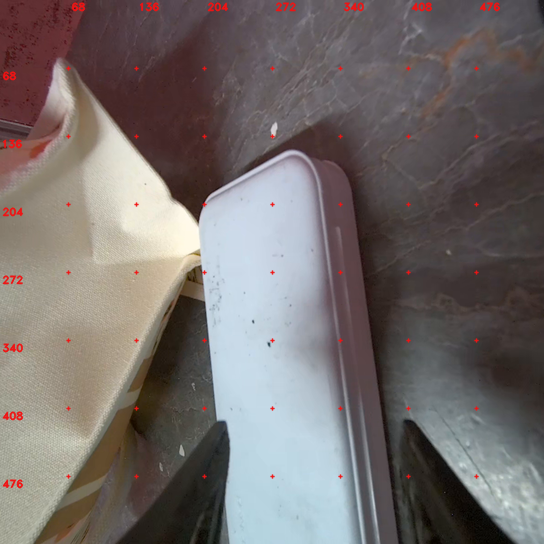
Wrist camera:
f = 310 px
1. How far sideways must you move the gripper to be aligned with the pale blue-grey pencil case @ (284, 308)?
left 1.1 cm
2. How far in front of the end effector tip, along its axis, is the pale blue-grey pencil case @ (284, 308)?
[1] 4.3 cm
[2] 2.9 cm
[1] 4.3 cm
